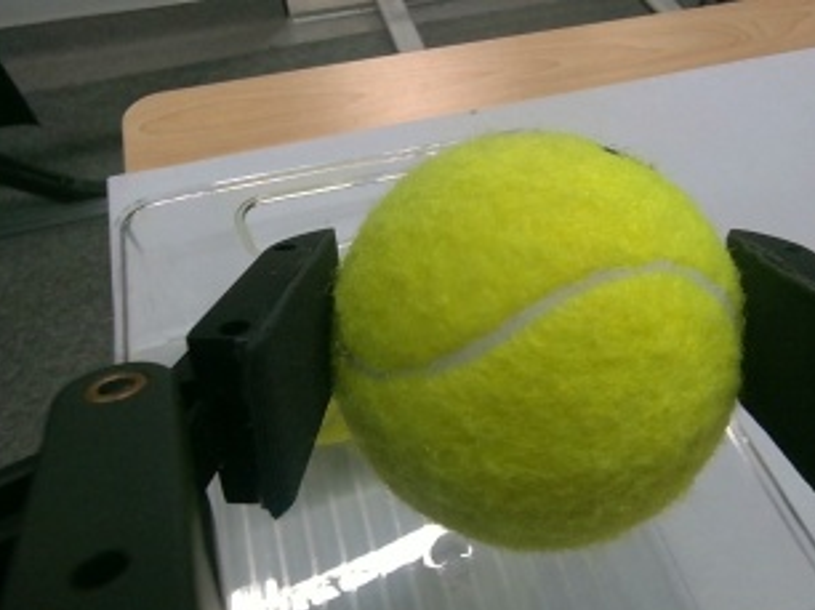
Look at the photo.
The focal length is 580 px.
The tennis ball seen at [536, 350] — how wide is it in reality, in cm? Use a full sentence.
The width of the tennis ball seen at [536, 350] is 5.2 centimeters.
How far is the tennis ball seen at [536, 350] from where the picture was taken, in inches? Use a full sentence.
Relative to the camera, the tennis ball seen at [536, 350] sits at a depth of 2.4 inches.
